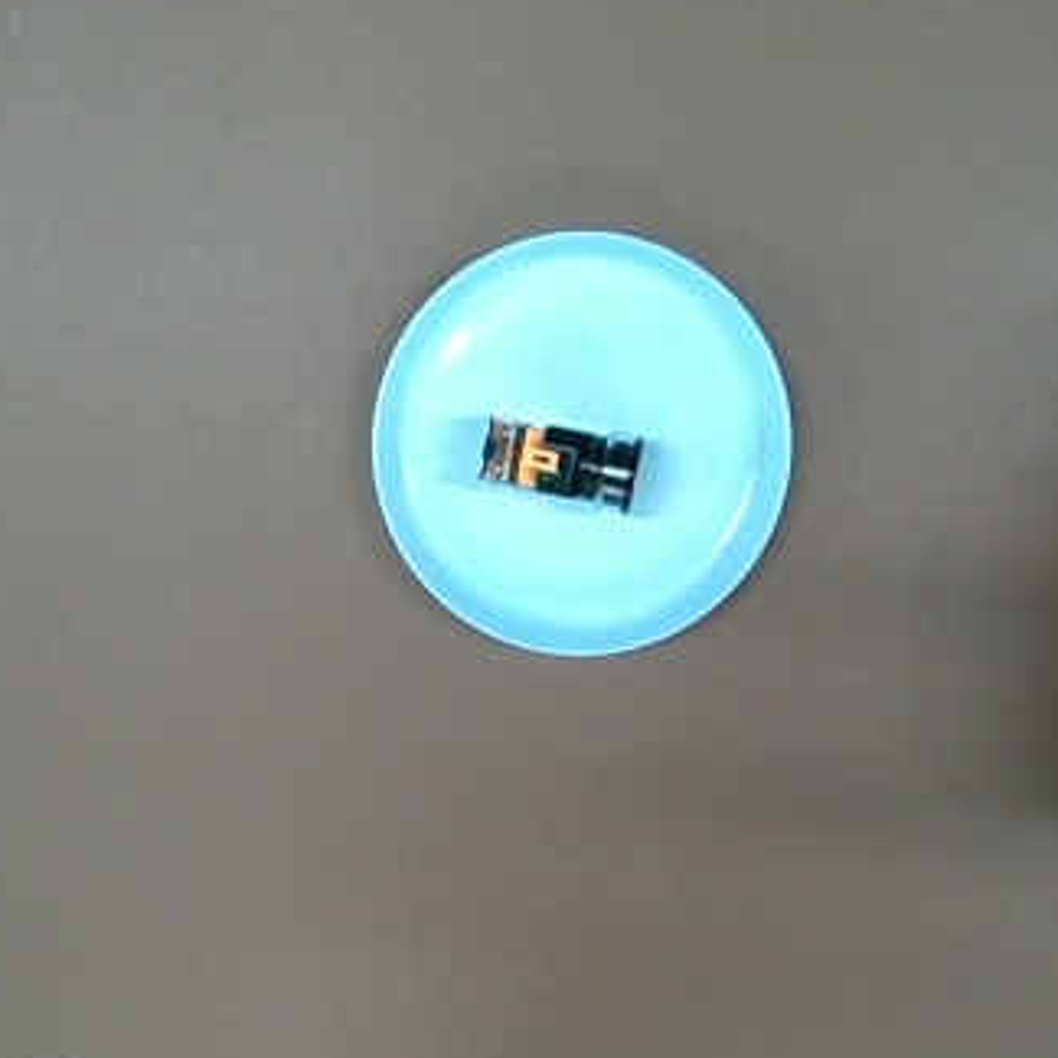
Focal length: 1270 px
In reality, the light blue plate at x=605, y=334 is 19 centimeters wide.
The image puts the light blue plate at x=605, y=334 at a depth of 56 centimeters.
